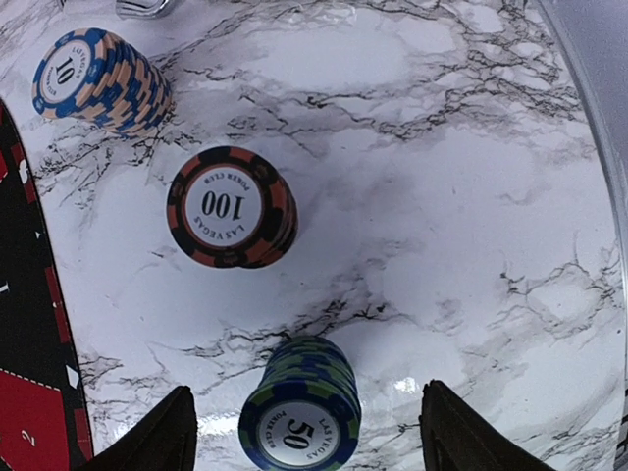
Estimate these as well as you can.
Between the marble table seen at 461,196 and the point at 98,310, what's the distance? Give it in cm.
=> 19.5
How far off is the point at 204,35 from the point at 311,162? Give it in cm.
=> 9.4
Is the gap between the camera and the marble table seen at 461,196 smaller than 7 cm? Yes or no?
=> No
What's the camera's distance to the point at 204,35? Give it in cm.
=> 15.7
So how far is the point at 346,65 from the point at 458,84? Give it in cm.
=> 5.9
